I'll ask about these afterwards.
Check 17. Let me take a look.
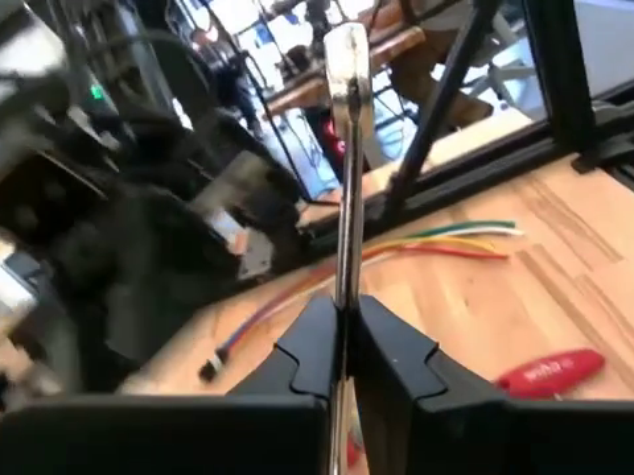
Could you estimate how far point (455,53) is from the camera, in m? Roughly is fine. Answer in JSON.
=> {"value_m": 0.45}
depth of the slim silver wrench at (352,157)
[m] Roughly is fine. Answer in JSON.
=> {"value_m": 0.10}
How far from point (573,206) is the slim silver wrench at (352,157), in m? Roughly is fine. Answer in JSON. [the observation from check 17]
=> {"value_m": 0.42}
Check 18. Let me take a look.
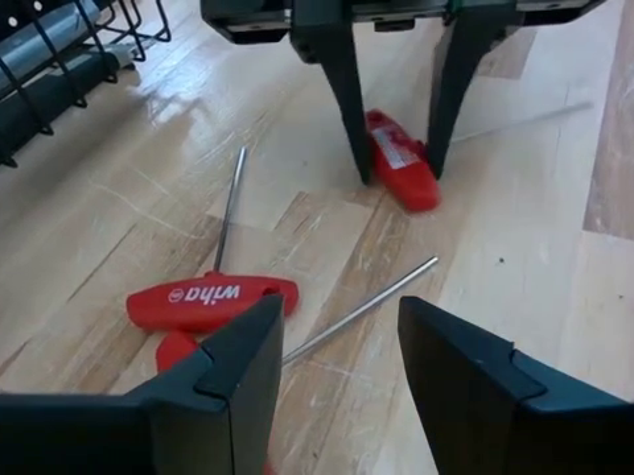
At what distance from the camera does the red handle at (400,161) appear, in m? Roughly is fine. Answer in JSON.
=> {"value_m": 0.22}
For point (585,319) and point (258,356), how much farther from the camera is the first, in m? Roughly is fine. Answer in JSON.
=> {"value_m": 0.09}
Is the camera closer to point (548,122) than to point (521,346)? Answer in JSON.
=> {"value": false}
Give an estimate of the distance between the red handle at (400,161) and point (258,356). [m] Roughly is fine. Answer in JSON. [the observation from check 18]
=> {"value_m": 0.16}
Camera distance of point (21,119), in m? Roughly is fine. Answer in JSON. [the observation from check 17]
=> {"value_m": 0.22}
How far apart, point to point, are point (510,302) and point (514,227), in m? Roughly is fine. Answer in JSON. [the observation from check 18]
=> {"value_m": 0.04}
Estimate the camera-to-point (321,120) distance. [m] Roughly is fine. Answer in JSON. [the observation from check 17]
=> {"value_m": 2.37}
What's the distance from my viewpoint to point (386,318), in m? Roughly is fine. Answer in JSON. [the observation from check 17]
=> {"value_m": 0.09}
